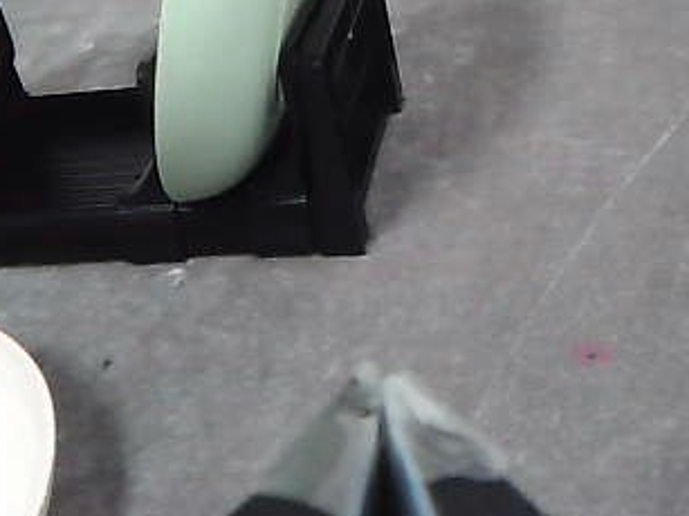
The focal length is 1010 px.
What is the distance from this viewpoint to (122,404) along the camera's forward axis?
326 millimetres

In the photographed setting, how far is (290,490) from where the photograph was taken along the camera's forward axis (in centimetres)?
9.8

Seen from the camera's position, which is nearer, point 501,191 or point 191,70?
point 191,70

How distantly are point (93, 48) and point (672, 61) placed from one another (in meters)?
0.321

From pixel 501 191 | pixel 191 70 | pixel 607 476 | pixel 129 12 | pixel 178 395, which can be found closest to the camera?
pixel 607 476

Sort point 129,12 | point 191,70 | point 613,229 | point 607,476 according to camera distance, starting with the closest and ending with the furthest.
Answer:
point 607,476
point 191,70
point 613,229
point 129,12

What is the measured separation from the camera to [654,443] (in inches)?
10.67

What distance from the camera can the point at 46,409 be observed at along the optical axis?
291mm

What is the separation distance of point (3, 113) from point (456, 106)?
0.685ft

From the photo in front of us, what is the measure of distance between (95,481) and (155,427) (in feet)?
0.078

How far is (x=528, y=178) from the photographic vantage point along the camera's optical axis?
38.3cm

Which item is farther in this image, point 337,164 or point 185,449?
point 337,164

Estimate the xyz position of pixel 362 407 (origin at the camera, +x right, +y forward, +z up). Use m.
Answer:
(0.002, 0.118, -0.017)

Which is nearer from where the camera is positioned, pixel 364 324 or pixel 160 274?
pixel 364 324

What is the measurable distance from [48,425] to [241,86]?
112 mm

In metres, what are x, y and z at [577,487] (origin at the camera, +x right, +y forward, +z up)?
(0.061, 0.265, -0.060)

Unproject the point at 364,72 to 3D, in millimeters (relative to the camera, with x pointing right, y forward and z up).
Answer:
(8, 385, 71)

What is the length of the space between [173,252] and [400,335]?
10.3 centimetres

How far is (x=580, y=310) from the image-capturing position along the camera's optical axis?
0.318 meters

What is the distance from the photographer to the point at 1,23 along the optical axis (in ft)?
1.513

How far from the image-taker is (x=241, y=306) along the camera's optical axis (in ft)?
1.165

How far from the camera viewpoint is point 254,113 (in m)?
0.323

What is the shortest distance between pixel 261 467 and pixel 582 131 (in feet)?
0.642
